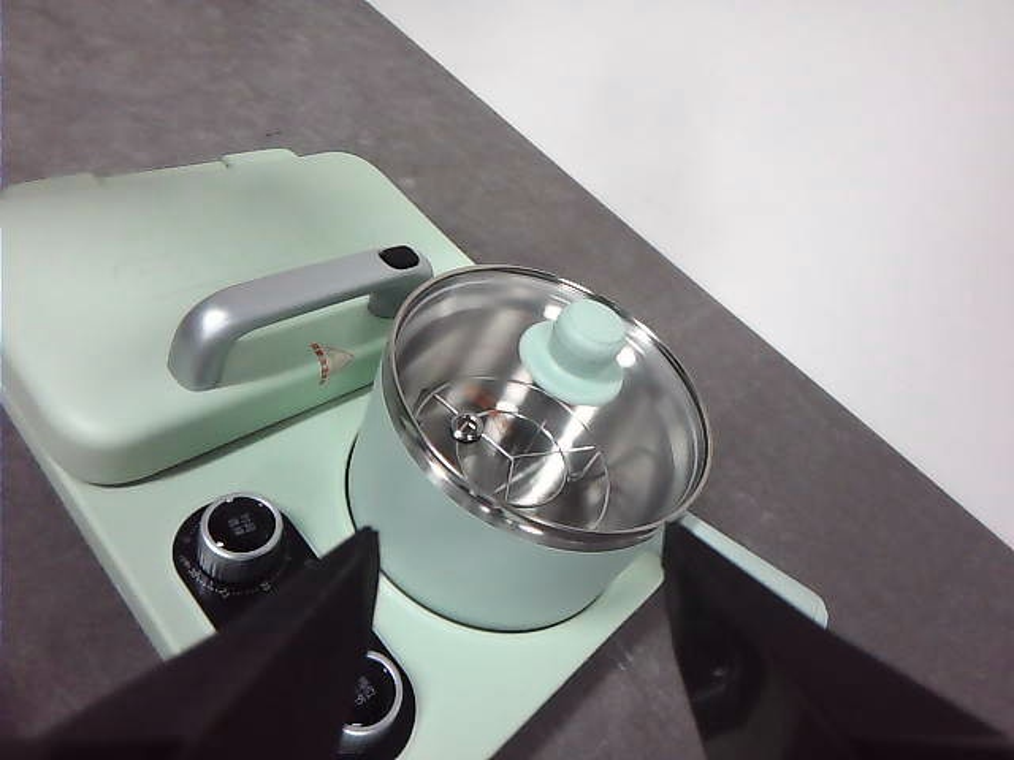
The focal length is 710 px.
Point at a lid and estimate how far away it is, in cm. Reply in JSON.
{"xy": [533, 450], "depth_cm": 37.7}
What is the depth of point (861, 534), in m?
0.558
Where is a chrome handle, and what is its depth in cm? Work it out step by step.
Position in the image: (388, 273)
Endpoints: (168, 358), (422, 256)
Apparent size = √((422 − 168)² + (358 − 256)²) = 274 px
Physical size ≈ 13.4 cm
Distance from the camera = focal length × physical size / apparent size = 710 × 13.4 / 274 = 34.7 cm
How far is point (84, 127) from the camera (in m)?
0.546
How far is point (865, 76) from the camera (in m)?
0.575
